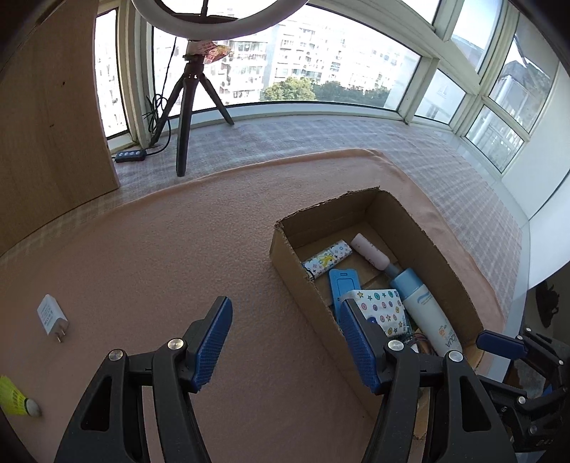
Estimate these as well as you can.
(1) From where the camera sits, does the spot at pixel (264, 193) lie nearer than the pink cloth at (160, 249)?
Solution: No.
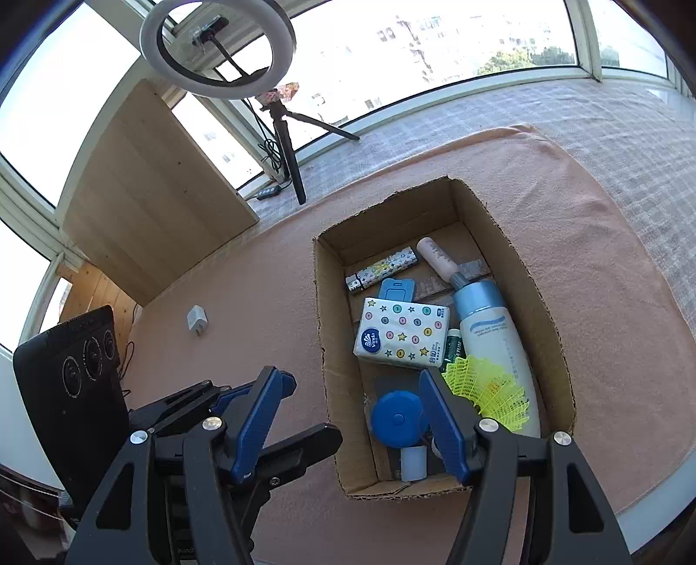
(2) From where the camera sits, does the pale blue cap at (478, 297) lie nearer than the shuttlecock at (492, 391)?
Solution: No.
